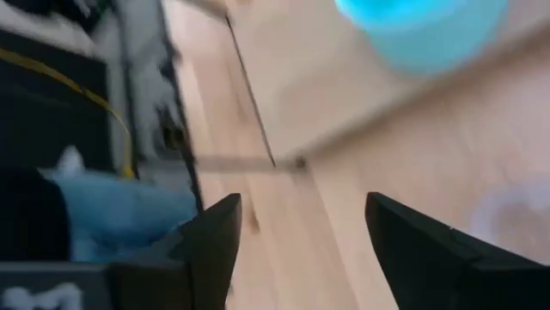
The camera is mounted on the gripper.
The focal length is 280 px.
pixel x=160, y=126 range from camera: 16.2 inches
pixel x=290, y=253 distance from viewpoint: 12.4 inches
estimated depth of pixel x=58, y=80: 84.3 inches
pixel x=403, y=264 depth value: 3.1 inches
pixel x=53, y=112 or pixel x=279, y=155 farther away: Pixel x=53, y=112
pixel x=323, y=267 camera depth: 11.4 inches
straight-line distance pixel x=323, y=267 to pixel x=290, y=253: 1.6 inches
